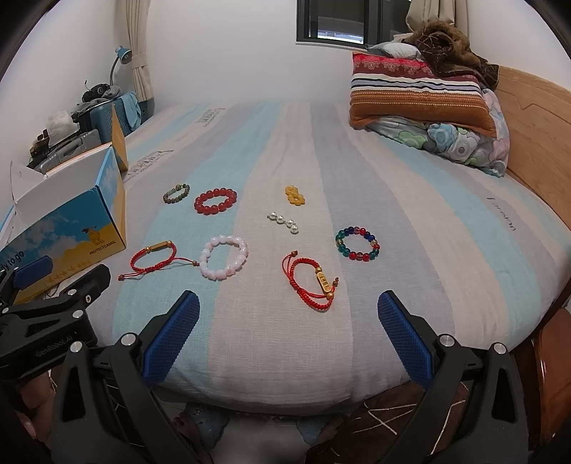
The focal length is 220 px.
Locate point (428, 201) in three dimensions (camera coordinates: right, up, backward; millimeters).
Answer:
(294, 67, -405)

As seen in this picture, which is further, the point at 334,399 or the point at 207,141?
the point at 207,141

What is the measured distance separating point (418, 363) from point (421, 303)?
20.1 centimetres

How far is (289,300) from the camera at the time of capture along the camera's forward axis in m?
0.23

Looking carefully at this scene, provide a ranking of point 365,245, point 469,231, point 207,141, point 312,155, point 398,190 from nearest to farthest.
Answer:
point 365,245 < point 469,231 < point 398,190 < point 312,155 < point 207,141

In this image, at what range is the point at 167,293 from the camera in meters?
0.23

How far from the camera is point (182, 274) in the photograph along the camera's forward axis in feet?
0.82

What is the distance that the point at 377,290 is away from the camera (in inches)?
9.52

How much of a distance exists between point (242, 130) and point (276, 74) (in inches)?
23.36

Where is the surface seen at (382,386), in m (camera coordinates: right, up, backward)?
(0.093, -0.158, -0.171)

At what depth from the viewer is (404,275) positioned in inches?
10.16

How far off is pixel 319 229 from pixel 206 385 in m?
0.25

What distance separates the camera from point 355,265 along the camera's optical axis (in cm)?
27.2

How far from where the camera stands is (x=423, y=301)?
22.6 cm

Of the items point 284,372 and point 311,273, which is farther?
point 311,273

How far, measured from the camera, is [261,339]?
196 millimetres

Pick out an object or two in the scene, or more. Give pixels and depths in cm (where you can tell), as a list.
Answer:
- red cord bracelet (311,286)
- striped bedsheet (286,339): 19.7 cm

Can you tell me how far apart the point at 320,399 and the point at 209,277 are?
0.18 meters
